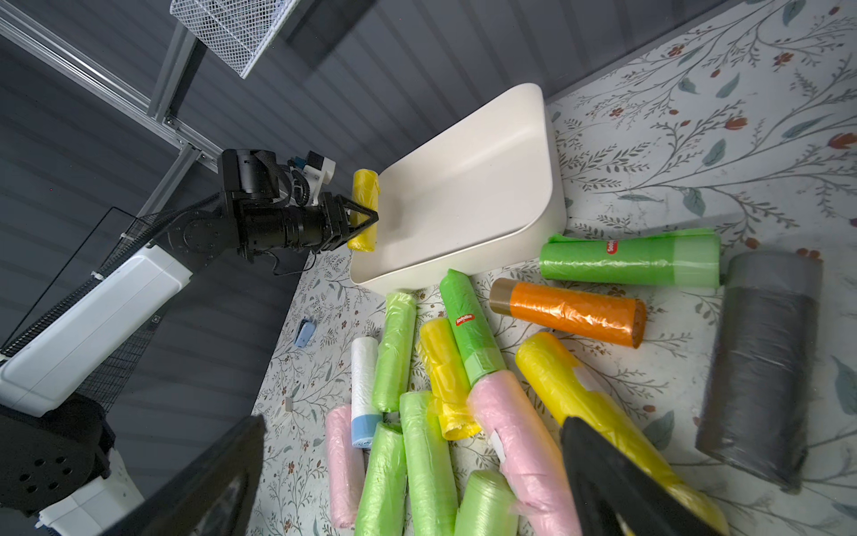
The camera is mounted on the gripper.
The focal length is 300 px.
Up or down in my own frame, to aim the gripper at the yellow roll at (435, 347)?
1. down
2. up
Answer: 1.
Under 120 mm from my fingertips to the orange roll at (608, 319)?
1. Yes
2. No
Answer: 2.
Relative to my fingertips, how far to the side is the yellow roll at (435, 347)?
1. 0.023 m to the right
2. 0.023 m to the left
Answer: 1.
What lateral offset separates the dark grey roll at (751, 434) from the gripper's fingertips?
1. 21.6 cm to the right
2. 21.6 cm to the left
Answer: 1.
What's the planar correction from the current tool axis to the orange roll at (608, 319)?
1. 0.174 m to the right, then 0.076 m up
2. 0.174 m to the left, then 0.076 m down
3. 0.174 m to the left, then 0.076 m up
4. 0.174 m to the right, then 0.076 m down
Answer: 4.
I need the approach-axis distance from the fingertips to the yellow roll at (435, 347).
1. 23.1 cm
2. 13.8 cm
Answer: 1.
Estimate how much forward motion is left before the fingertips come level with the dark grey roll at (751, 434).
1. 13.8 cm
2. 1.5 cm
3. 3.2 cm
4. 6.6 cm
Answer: 4.
